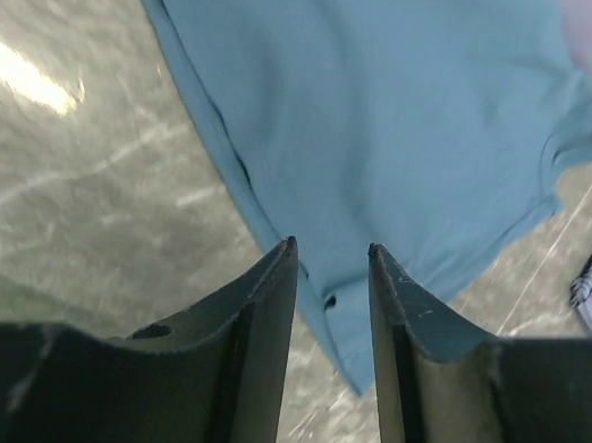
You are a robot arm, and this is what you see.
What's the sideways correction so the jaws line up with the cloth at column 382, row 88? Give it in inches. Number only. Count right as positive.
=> +1.2
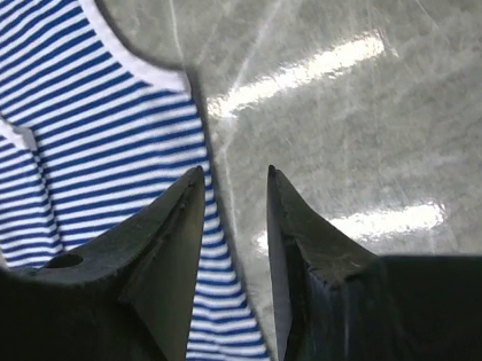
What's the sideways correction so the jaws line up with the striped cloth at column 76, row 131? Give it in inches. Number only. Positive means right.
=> -5.3
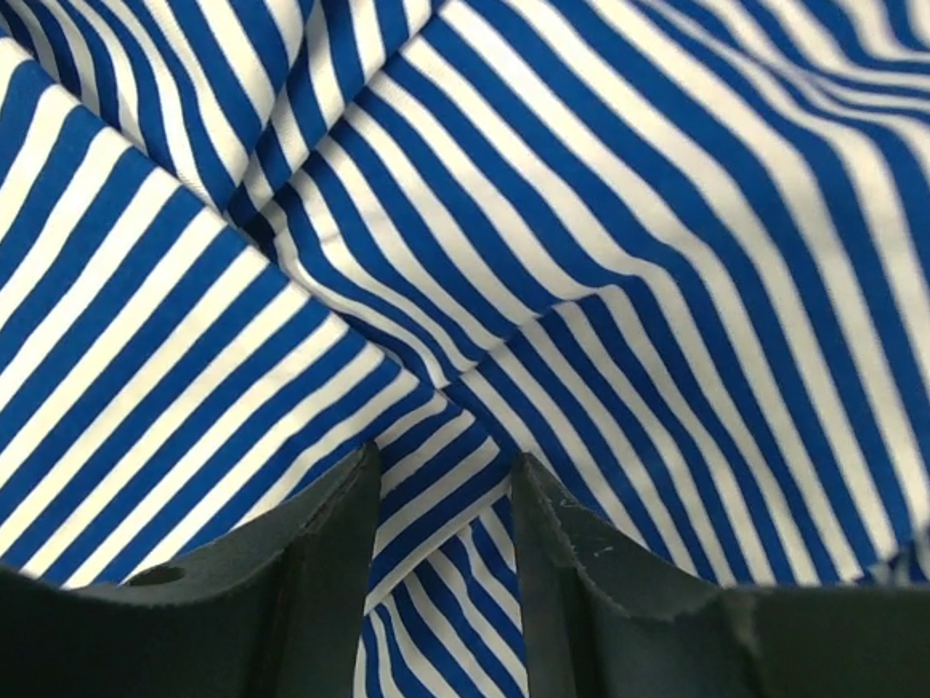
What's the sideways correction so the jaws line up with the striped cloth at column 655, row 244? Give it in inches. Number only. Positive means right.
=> +1.8
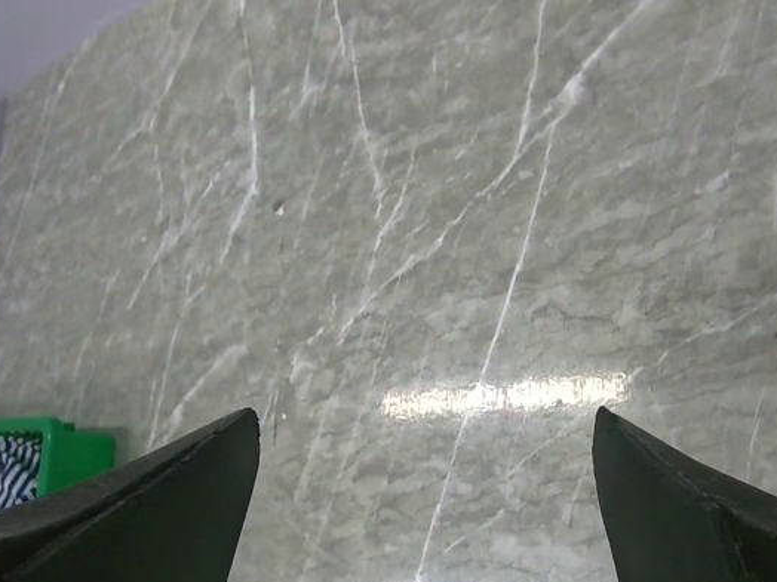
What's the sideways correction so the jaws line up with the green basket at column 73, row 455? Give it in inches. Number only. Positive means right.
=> -11.7
